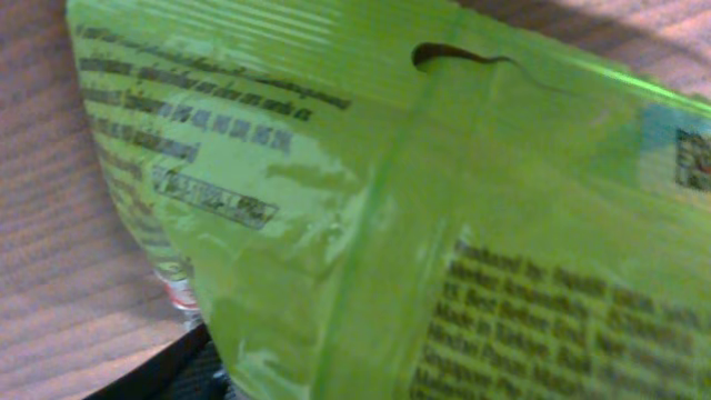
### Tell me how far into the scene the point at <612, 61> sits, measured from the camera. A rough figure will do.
Its depth is about 3 inches.

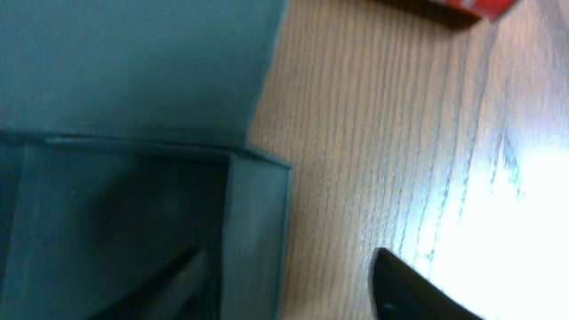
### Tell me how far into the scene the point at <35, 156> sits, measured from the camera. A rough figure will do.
Its depth is about 8 inches.

